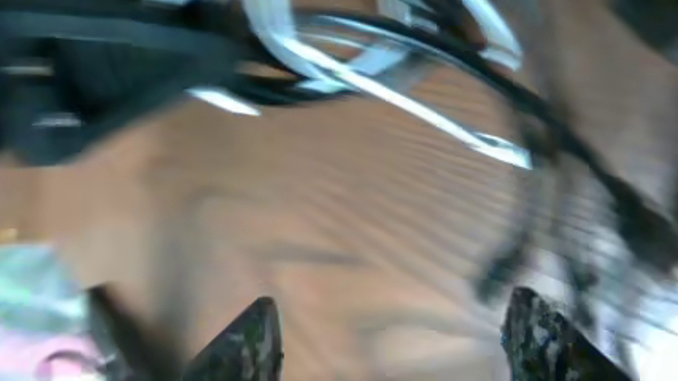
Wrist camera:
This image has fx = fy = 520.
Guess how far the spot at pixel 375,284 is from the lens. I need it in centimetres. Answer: Its depth is about 25.1 cm.
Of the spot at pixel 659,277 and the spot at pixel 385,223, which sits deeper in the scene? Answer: The spot at pixel 385,223 sits farther back.
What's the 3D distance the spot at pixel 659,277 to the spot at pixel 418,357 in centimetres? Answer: That's roughly 11.5 cm.
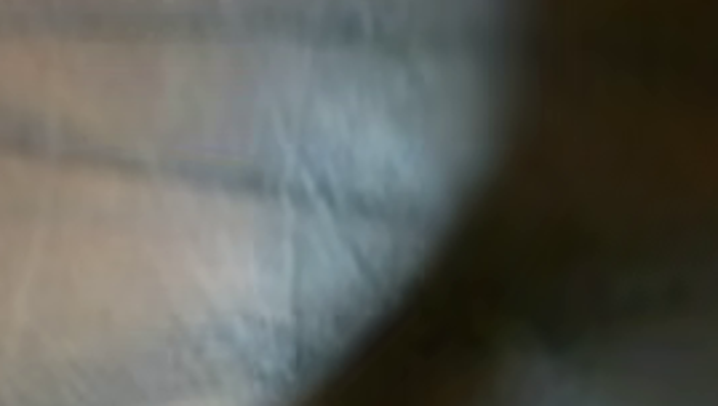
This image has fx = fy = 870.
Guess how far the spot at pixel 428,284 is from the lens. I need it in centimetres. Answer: Its depth is about 7.7 cm.
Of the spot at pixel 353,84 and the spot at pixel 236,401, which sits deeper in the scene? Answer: The spot at pixel 236,401 sits farther back.
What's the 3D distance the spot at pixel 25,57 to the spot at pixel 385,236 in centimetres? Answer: That's roughly 3.8 cm.
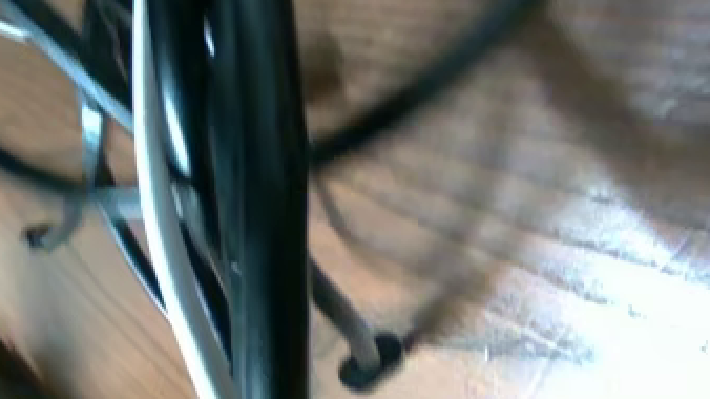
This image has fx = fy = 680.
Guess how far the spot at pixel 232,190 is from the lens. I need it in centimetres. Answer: Its depth is about 7.2 cm.
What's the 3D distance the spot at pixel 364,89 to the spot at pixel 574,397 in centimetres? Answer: That's roughly 7.6 cm.
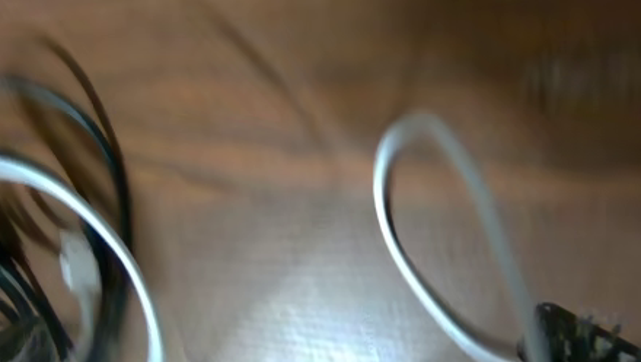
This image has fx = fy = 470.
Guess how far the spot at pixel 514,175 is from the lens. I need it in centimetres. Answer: Its depth is about 16.3 cm.
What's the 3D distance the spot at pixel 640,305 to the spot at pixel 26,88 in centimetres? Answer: That's roughly 26.3 cm.
